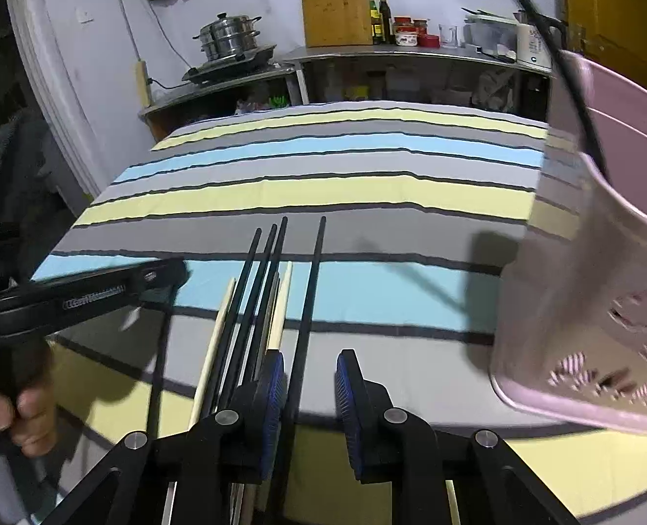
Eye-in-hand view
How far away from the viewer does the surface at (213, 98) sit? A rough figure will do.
1175 millimetres
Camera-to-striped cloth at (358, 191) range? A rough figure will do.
245 millimetres
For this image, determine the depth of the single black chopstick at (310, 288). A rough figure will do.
181 millimetres
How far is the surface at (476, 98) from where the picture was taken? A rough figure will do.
1122 millimetres
